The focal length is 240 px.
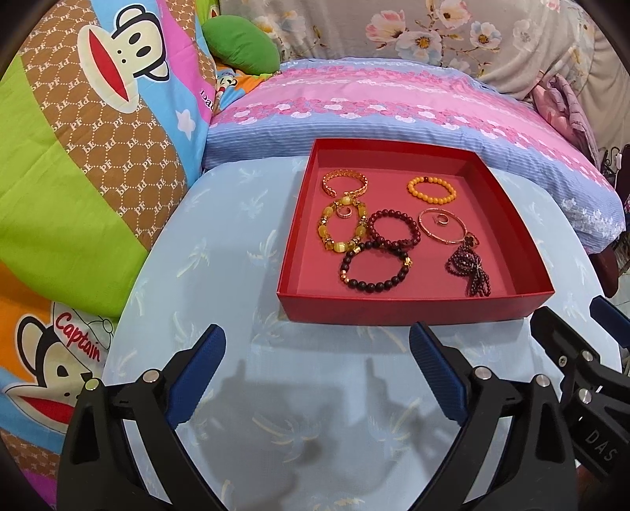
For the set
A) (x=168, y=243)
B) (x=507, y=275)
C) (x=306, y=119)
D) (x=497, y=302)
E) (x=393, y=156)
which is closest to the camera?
(x=497, y=302)

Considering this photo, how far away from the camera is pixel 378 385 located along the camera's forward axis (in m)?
0.163

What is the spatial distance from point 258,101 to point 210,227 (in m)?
0.400

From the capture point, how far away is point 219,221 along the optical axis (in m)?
0.292

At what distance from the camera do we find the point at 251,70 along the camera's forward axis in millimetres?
634

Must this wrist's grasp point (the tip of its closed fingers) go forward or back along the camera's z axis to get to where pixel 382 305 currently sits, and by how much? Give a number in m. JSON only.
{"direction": "forward", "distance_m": 0.029}

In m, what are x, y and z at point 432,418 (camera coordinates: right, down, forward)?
(0.091, 0.126, 0.140)

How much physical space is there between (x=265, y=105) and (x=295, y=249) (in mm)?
422

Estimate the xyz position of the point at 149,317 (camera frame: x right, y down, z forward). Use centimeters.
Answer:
(-17.9, 6.8, 21.0)

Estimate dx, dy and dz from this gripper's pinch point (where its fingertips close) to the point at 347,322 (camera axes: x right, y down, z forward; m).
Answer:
(0.026, 0.020, 0.060)

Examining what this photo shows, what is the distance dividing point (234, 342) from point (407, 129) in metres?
0.416

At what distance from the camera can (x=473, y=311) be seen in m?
0.161

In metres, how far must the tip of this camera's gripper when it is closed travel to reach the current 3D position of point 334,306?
0.039

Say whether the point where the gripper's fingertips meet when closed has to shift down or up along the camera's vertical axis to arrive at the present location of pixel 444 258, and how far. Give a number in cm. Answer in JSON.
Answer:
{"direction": "up", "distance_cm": 3.1}

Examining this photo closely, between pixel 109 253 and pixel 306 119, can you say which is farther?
pixel 306 119

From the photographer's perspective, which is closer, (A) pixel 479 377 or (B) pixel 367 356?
(A) pixel 479 377

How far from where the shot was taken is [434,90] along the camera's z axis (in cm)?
55.4

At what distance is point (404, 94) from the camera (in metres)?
0.497

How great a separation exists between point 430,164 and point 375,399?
314 millimetres

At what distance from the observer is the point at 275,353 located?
0.611 feet

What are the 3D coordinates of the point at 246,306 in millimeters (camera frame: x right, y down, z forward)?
(-64, 47, 216)

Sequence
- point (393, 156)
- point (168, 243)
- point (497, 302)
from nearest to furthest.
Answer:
1. point (497, 302)
2. point (168, 243)
3. point (393, 156)

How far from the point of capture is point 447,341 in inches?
6.91

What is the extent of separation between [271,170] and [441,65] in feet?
3.645

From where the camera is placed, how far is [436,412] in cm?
14.2

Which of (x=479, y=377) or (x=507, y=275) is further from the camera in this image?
(x=507, y=275)

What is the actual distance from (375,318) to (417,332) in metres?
0.077
